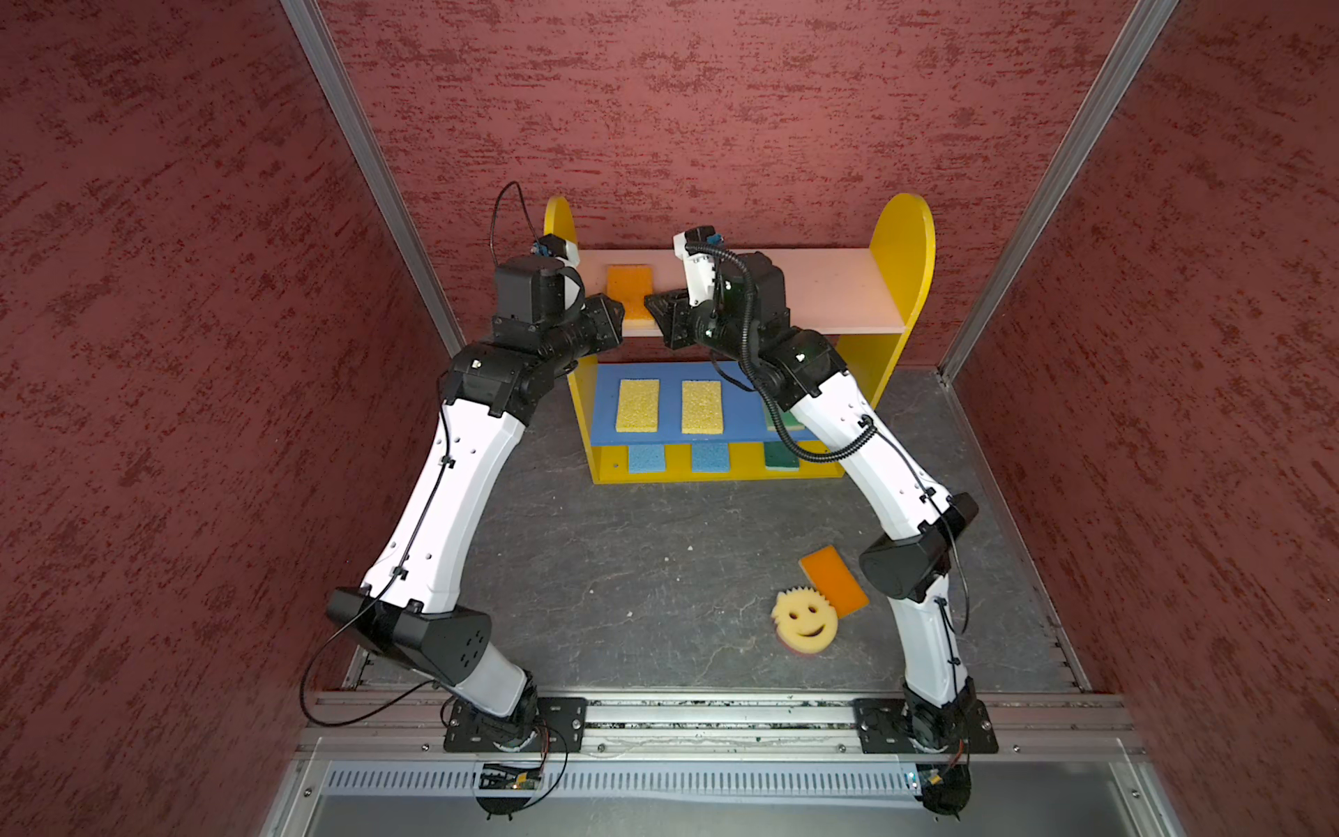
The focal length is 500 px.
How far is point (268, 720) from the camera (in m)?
0.683
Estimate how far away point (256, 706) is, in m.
0.662
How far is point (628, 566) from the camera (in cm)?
91.8
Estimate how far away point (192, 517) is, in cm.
57.2
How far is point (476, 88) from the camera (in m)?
0.802
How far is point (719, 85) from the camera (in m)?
0.790
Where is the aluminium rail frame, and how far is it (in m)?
(1065, 765), 0.767 m
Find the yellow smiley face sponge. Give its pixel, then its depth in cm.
(803, 619), 82.6 cm
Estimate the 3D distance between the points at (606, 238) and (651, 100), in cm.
26.5
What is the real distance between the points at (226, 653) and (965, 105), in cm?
131.0
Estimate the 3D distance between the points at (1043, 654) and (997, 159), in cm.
84.8
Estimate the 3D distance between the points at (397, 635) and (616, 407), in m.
0.594
